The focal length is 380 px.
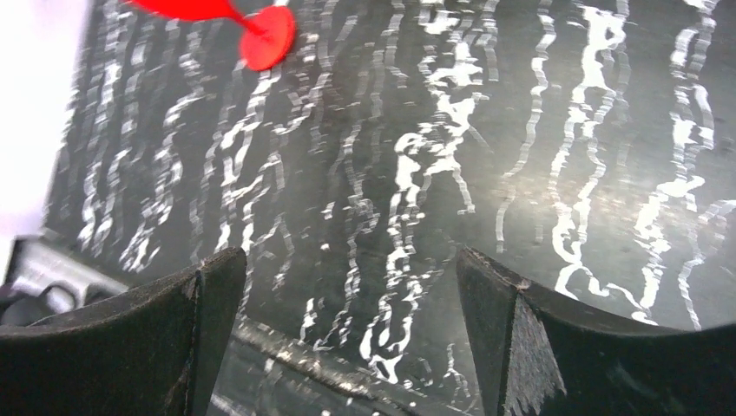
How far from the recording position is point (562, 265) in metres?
0.276

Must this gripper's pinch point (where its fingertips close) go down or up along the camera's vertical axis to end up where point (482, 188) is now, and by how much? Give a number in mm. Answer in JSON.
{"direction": "up", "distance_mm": 37}

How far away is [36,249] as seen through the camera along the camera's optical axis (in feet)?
1.889

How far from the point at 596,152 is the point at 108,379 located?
307 millimetres

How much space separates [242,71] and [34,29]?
1.271ft

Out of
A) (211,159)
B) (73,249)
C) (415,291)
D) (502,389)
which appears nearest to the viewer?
(502,389)

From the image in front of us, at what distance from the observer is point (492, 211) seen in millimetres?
301

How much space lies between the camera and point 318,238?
1.201 ft

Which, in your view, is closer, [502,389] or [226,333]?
[502,389]

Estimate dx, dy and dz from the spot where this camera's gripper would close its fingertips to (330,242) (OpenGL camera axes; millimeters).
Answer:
(-29, -11, -211)

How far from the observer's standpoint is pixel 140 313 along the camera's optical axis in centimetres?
8.1

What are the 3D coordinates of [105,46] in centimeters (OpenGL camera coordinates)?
(-39.2, 24.7, -55.3)

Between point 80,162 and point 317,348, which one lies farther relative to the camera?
point 80,162

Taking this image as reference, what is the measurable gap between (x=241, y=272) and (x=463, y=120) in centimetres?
23.7

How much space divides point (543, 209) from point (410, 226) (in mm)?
107

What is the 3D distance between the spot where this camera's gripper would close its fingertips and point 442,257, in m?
0.180

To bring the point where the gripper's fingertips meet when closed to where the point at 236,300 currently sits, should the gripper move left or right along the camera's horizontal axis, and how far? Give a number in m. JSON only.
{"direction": "left", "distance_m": 0.041}

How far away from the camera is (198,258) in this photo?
1.414 ft

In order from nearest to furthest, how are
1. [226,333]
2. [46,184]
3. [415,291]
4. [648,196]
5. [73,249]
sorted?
[226,333] → [648,196] → [415,291] → [73,249] → [46,184]

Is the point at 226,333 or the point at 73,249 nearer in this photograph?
the point at 226,333

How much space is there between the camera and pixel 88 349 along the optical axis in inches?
2.53

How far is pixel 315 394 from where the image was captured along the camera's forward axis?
0.353m

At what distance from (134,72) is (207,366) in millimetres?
545

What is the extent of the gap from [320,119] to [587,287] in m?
0.276

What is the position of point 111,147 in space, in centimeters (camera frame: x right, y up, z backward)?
(-36.1, 9.0, -52.2)

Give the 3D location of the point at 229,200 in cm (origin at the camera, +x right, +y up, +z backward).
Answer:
(-15.5, 1.3, -41.9)

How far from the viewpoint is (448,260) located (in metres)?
0.312
